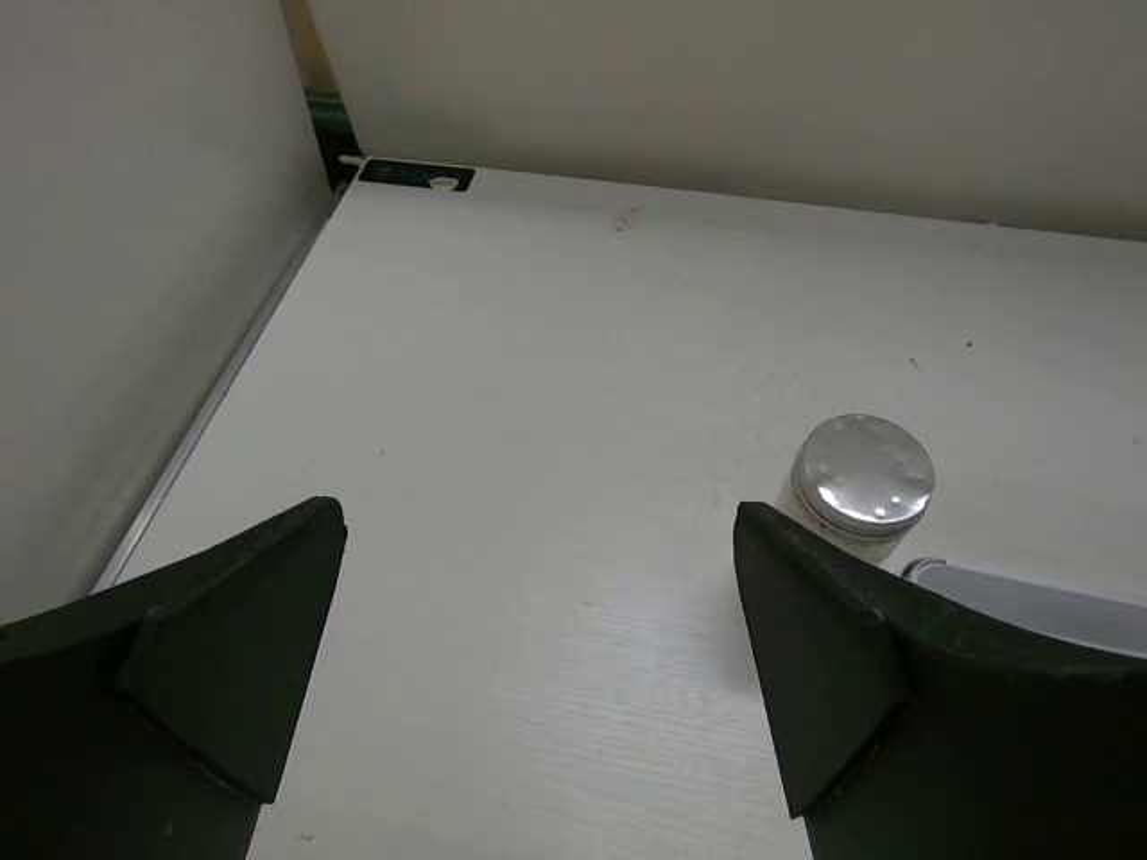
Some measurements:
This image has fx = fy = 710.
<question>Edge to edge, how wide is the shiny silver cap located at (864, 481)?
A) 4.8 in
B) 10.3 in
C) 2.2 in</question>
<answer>C)</answer>
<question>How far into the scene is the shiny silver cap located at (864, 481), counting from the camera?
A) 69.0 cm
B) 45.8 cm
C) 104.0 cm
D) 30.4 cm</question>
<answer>D)</answer>
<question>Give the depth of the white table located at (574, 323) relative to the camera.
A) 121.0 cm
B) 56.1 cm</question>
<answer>B)</answer>
